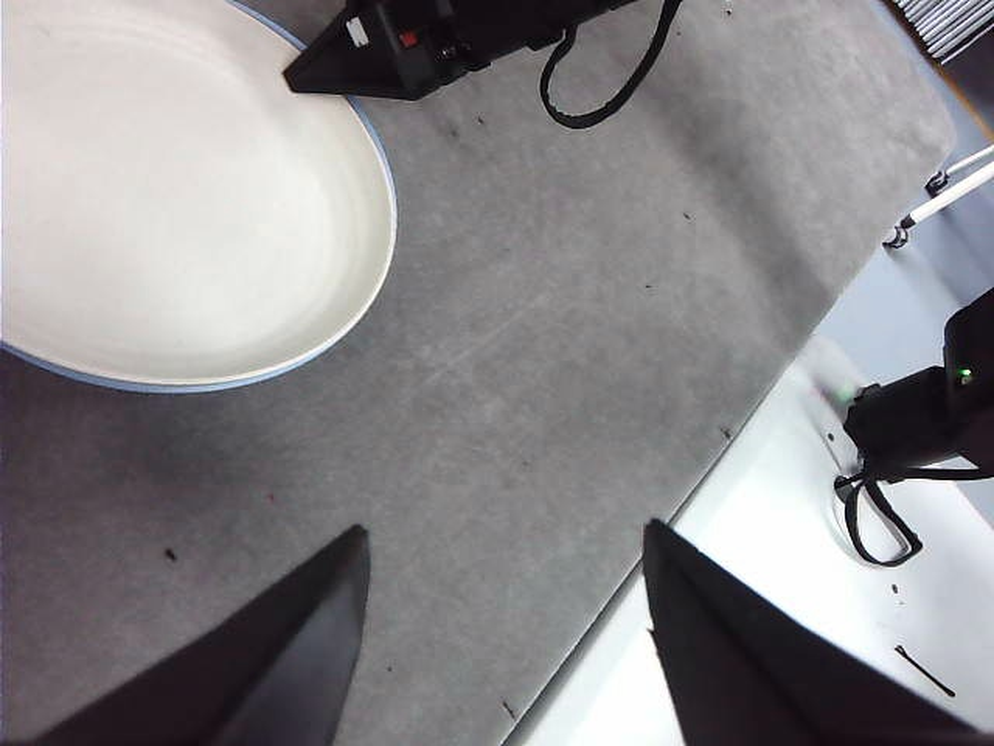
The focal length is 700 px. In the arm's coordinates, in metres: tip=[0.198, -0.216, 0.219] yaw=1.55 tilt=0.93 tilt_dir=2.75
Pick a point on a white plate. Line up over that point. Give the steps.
White plate: pixel (202, 213)
Going straight down, the gripper lands at: (295, 662)
Gap right in the image ≈ -0.070 m
Gap up in the image ≈ 0.175 m
Image right, in the arm's axes = (cos(yaw), sin(yaw)) = (cos(1.55), sin(1.55)) = (0.021, 1.000)
Image up, in the arm's axes = (-sin(yaw), cos(yaw)) = (-1.000, 0.021)
Move = gap right × image right + gap up × image up = -0.070 × (0.021, 1.000) + 0.175 × (-1.000, 0.021) = (-0.176, -0.066) m
Goal = tip + move = (0.198, -0.216) + (-0.176, -0.066) = (0.022, -0.282) m
Length of the move = √((-0.176)² + (-0.066)²) = 0.188 m
Lined up to begin with (within 0.02 m)? 0.188 ≥ 0.02, so no
